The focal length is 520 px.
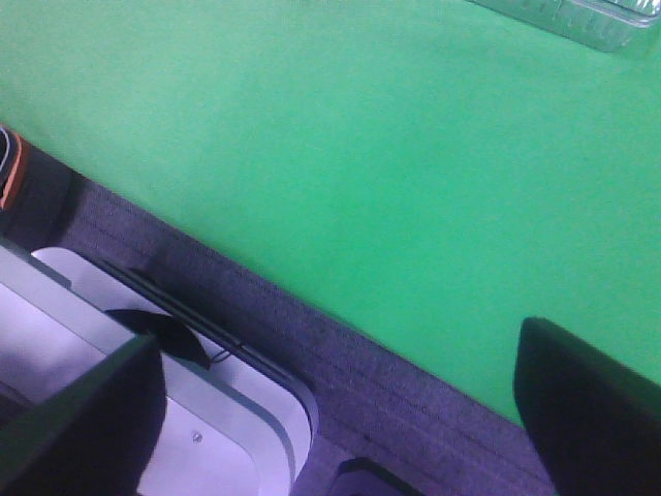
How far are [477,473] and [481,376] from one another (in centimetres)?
69.2

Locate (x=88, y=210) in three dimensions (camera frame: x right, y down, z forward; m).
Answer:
(-0.473, -0.036, 1.017)

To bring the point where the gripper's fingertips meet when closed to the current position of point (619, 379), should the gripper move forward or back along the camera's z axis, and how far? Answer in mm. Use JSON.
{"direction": "back", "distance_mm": 31}

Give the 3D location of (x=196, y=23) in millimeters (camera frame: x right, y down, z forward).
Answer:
(-94, -145, 368)

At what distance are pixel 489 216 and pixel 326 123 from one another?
12.4 centimetres

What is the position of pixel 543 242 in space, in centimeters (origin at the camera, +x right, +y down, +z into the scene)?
(13.5, 0.8, 32.8)

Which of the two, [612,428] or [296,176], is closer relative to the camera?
[612,428]

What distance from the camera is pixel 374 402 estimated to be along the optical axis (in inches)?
36.51

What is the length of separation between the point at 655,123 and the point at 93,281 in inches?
27.37

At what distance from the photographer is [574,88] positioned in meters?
0.340

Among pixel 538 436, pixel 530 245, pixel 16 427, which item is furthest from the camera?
pixel 530 245

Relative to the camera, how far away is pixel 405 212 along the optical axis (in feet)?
1.110

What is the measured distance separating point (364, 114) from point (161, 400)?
0.875ft

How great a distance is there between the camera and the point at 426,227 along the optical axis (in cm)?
33.6

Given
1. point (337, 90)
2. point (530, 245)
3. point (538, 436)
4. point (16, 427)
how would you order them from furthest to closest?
point (337, 90)
point (530, 245)
point (538, 436)
point (16, 427)

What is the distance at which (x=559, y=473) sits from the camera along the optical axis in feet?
0.334

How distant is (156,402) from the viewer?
114 millimetres

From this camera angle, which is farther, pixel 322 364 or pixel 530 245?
pixel 322 364

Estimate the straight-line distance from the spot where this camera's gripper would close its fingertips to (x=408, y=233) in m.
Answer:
0.224

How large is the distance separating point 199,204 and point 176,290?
68.2cm

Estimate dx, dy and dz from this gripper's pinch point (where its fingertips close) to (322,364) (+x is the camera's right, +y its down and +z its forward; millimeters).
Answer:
(-13, 216, 823)

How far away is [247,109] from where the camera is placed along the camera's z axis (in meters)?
0.357

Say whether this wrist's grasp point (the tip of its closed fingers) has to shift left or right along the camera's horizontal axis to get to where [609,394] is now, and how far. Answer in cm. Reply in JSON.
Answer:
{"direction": "right", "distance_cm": 4.5}

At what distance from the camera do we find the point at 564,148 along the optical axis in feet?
1.100

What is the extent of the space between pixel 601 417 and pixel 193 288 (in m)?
0.951

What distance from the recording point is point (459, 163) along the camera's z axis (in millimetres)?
340
